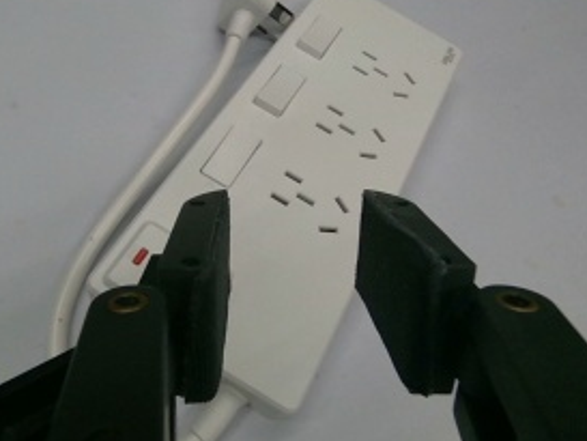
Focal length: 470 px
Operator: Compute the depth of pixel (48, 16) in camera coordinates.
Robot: Approx. 22.9 centimeters.
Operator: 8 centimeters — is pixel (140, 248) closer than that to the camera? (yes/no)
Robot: No.
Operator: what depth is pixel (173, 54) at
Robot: Approx. 24.0 centimeters.
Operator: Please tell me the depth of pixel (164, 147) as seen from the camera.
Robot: Approx. 19.7 centimeters.
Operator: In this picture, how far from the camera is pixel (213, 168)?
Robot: Approx. 18.7 centimeters.
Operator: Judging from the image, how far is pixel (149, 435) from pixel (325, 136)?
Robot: Approx. 17.4 centimeters.
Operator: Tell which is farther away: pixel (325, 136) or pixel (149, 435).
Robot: Pixel (325, 136).
